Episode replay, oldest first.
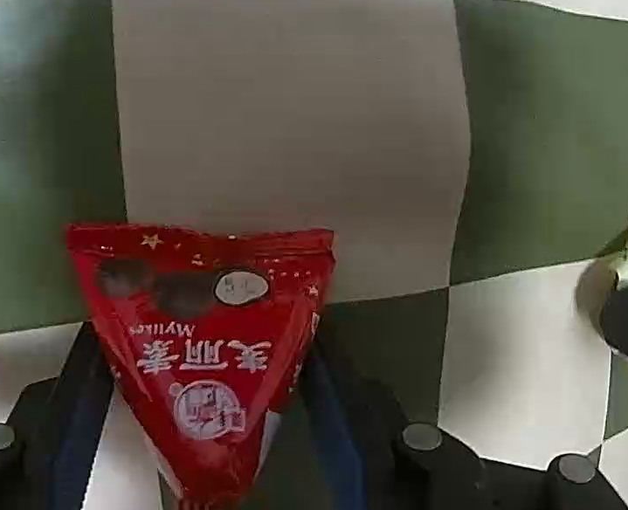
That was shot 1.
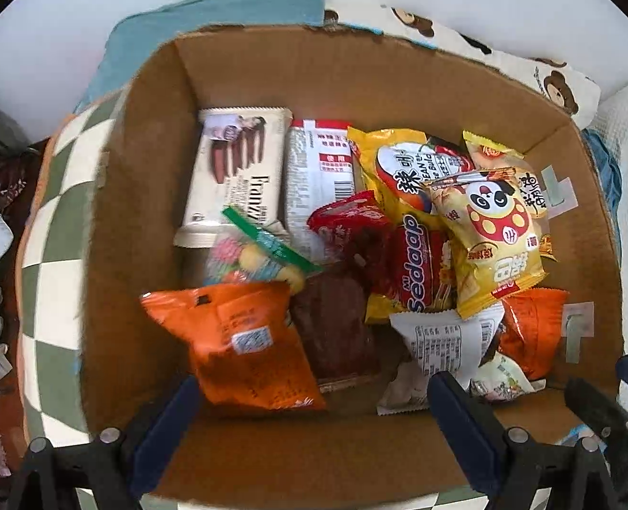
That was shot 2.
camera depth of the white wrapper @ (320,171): 9in
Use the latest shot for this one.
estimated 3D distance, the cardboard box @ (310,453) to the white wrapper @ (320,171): 8in
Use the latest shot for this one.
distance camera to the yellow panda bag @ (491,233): 6in
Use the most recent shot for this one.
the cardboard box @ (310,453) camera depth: 5in
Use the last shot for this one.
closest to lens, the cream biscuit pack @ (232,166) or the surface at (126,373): The surface at (126,373)
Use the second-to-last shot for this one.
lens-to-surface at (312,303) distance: 4in
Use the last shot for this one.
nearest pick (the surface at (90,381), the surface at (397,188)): The surface at (90,381)
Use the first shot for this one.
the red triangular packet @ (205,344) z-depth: 3in
